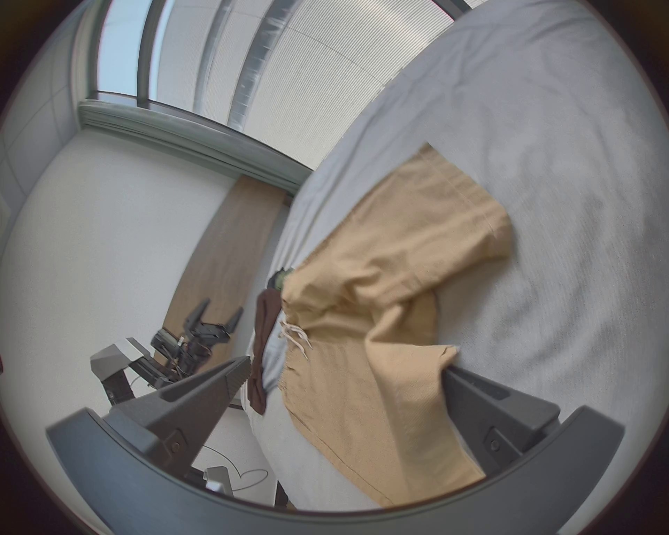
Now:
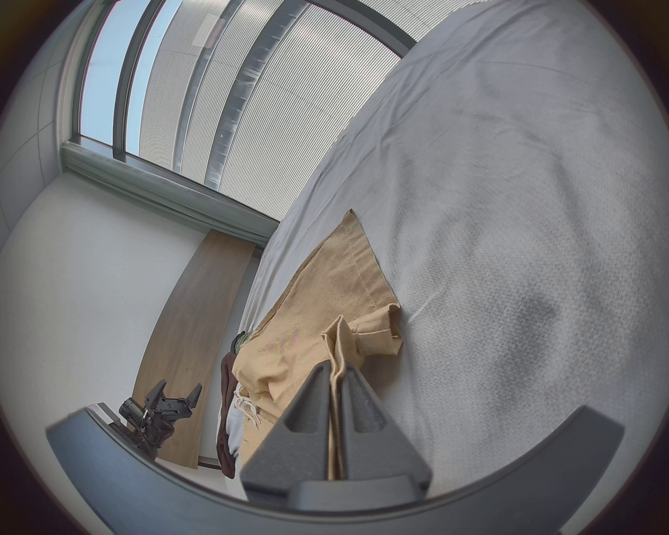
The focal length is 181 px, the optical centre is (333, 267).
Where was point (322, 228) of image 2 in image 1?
[388, 160]
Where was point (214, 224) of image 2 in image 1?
[245, 168]
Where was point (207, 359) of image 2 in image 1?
[236, 300]
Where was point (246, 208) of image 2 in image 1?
[279, 154]
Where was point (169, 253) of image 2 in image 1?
[198, 198]
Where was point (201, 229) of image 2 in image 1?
[231, 174]
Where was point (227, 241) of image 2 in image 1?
[258, 186]
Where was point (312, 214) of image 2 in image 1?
[368, 152]
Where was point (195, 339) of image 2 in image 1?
[226, 280]
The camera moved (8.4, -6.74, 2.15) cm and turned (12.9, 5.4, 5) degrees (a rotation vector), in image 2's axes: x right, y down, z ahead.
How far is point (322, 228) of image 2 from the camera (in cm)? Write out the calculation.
In image 1: (388, 160)
Lens distortion: too large to triangulate
Depth by eye ≈ 35.4 cm
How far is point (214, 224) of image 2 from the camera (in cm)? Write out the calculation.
In image 1: (245, 168)
Lens distortion: too large to triangulate
Depth by eye ≈ 117.5 cm
